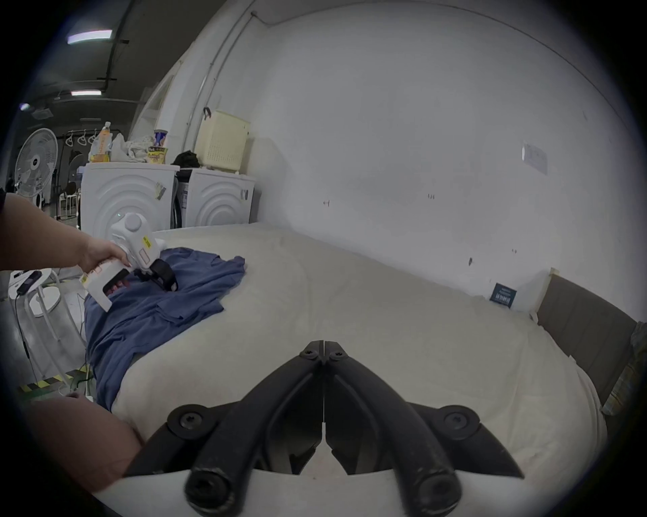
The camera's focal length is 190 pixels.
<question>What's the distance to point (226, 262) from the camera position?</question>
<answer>20.0 in</answer>
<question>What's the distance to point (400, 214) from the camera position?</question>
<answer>41.5 in</answer>
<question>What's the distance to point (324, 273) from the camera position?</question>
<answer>27.2 in</answer>
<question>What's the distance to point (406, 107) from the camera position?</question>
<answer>35.0 in</answer>
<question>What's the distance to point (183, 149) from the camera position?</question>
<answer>54.1 in</answer>
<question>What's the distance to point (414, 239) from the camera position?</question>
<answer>40.8 in</answer>
